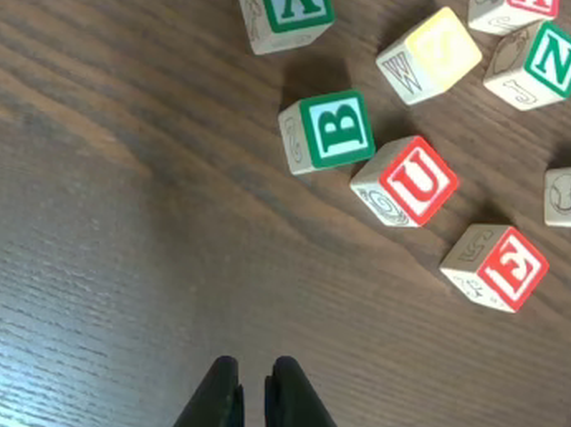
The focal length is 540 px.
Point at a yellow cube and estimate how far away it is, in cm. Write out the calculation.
Pixel: (434, 55)
Edge pixels: (392, 86), (467, 32)
Span in the image = √((467 - 392)² + (86 - 32)²) = 92 px
True span ≈ 4.1 cm
Depth = focal length × true span / span in the image = 540 × 4.1 / 92 = 24.1 cm
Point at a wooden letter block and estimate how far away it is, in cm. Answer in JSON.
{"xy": [287, 5], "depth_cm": 22.7}
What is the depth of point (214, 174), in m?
0.25
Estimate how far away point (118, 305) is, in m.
0.23
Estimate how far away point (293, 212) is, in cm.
25.6
